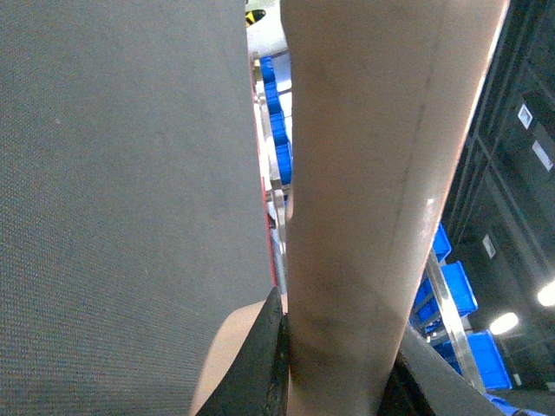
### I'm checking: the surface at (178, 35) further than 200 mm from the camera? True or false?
True.

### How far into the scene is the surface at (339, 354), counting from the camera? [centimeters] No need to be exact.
Looks like 7 cm.

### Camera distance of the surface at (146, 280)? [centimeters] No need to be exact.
It's 27 cm away.

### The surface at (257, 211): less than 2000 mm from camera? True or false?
True.

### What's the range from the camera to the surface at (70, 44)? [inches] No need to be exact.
About 10 in from the camera.

